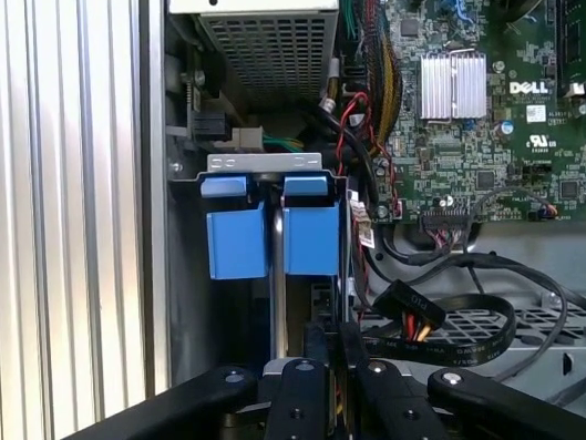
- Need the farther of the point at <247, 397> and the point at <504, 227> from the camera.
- The farther one is the point at <504, 227>.
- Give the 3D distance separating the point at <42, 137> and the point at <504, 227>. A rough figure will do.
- It's about 354 millimetres.
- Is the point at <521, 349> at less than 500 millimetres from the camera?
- Yep.
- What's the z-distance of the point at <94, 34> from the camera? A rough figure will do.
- About 332 millimetres from the camera.
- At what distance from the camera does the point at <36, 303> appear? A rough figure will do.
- It's about 343 millimetres away.
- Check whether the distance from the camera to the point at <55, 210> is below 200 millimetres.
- Nope.
